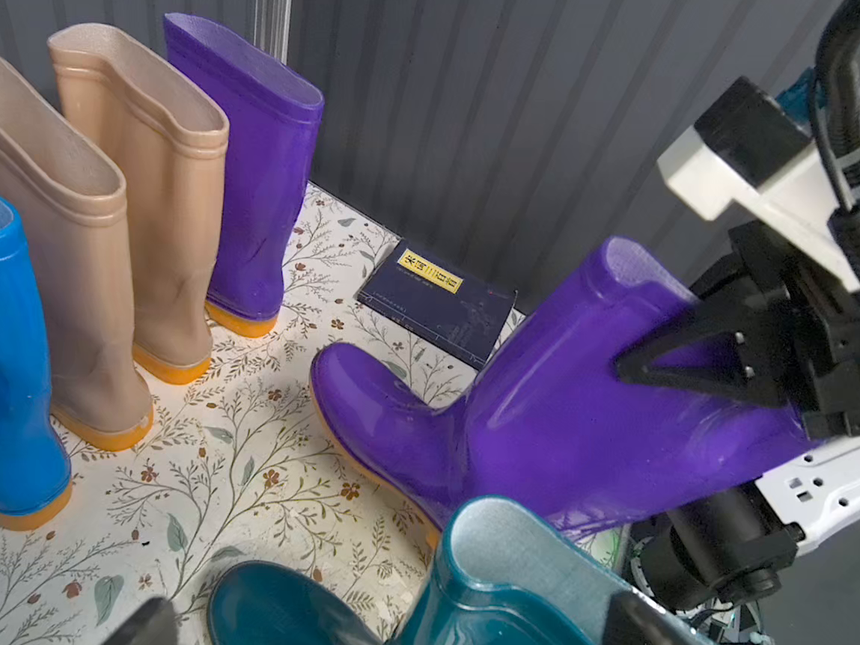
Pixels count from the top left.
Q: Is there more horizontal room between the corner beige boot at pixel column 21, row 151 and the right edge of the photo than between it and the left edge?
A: yes
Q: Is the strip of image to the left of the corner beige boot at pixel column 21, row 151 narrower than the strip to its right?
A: yes
